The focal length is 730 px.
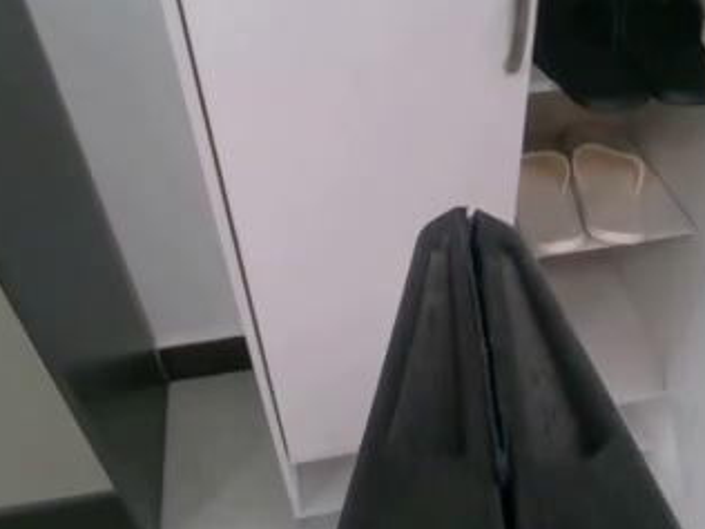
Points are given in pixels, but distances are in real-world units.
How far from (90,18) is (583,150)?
60.6 cm

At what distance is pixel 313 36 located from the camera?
21.92 inches

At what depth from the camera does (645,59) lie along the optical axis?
696 millimetres

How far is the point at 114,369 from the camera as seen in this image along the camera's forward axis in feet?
3.145

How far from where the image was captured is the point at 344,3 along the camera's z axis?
0.542 metres

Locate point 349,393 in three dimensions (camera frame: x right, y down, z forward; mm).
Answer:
(-4, 152, 872)

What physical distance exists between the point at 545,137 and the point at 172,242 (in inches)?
21.27

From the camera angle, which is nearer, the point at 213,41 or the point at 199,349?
the point at 213,41

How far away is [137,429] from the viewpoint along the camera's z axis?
3.374 ft

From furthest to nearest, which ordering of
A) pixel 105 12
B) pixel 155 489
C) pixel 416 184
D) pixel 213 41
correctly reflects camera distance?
pixel 155 489
pixel 105 12
pixel 416 184
pixel 213 41

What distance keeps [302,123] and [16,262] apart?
0.986ft

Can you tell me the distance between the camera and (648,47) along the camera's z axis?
705mm

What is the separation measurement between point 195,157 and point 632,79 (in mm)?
552

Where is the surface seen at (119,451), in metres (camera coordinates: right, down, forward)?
(-0.286, 0.231, 0.933)

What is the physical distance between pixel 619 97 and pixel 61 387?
0.623m

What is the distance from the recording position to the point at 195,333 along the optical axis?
3.972 ft

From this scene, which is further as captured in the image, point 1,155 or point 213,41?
point 1,155

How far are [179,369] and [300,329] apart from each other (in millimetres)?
534

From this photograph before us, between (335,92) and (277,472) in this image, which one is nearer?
(335,92)

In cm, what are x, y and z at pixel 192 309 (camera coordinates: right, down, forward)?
(-24.7, 7.0, 117.3)

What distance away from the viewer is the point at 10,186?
709 mm

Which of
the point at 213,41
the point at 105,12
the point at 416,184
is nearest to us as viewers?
the point at 213,41

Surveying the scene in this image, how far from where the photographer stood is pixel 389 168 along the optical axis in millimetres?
652
